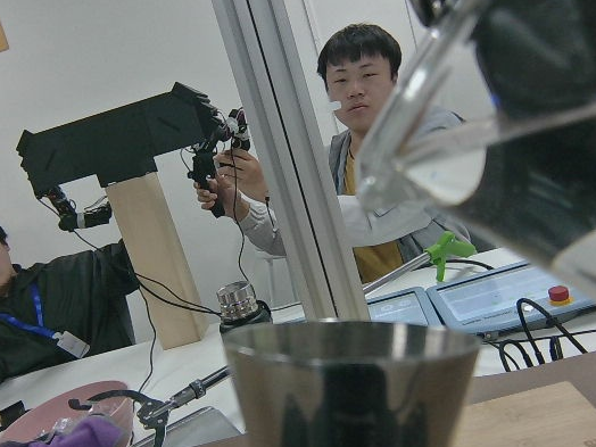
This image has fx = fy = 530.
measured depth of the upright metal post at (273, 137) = 48.6 centimeters
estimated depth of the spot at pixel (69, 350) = 134.7 centimeters
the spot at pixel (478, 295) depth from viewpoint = 95.0 centimeters
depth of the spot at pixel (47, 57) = 232.4 centimeters
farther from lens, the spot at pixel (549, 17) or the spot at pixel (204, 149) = the spot at pixel (204, 149)
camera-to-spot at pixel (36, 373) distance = 130.6 centimeters
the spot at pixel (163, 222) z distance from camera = 117.6 centimeters
